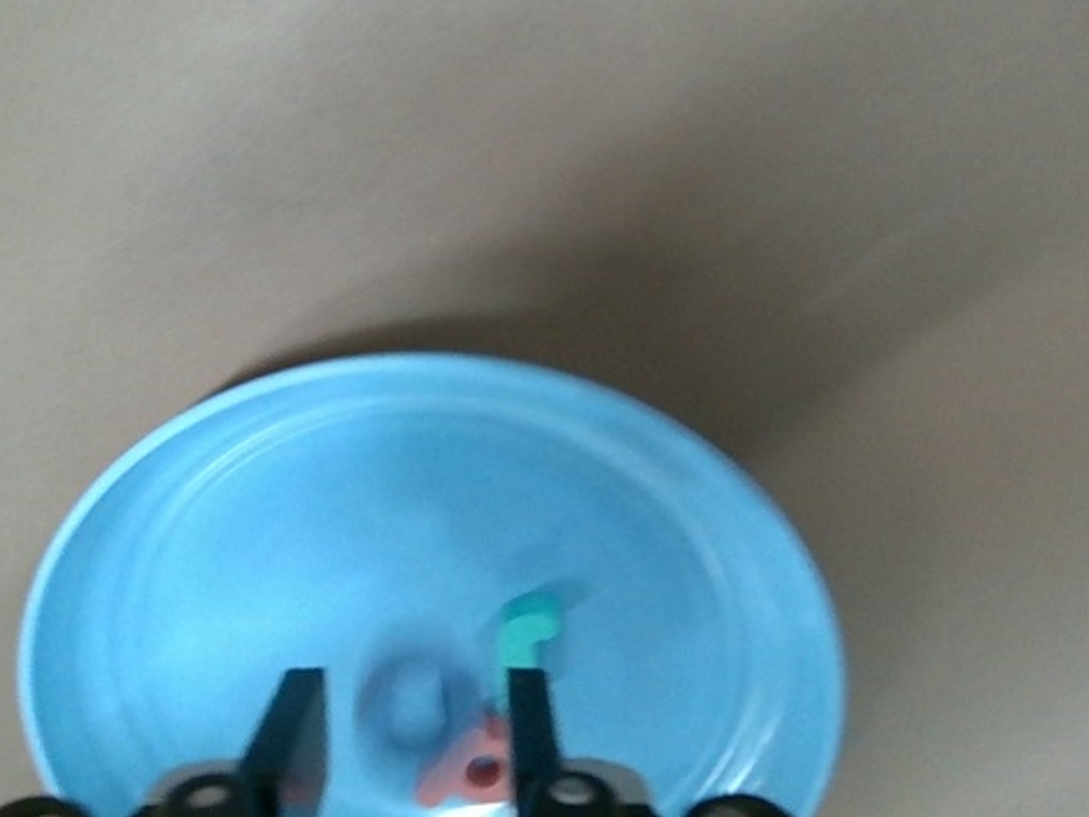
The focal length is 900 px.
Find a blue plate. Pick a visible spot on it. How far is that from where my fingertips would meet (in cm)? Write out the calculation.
Where the fingertips would meet: pixel (413, 719), depth ≈ 16.4 cm
Blue plate: pixel (347, 517), depth ≈ 21.8 cm
Ahead = object depth − fingertip depth = 21.8 − 16.4 = 5.4 cm
Right of the fingertips ≈ -1.9 cm
Down from the fingertips ≈ -2.8 cm
Straight-line distance = √(ahead² + right² + down²) = √(5.4² + (-1.9)² + (-2.8)²) = 6.4 cm
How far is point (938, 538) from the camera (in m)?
0.23
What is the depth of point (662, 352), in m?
0.21
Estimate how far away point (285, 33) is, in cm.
18.5
